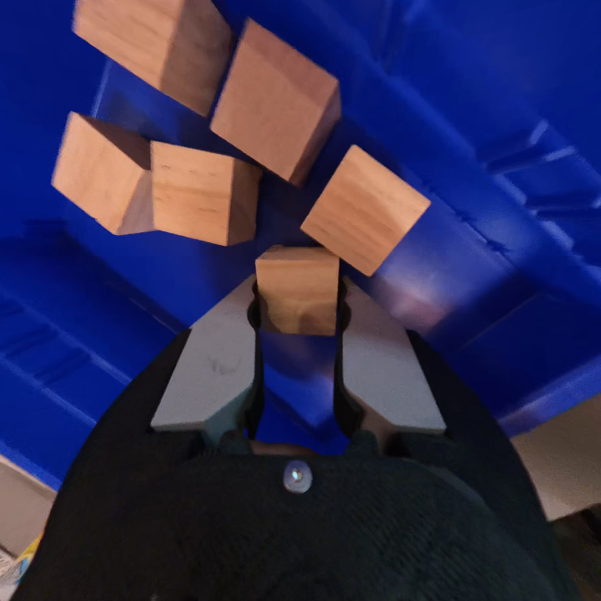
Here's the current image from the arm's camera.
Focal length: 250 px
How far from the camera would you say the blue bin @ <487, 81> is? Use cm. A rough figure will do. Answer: 6 cm
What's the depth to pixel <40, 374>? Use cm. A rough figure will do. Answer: 13 cm
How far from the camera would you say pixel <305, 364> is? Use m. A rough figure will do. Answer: 0.19 m
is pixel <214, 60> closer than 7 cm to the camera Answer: no
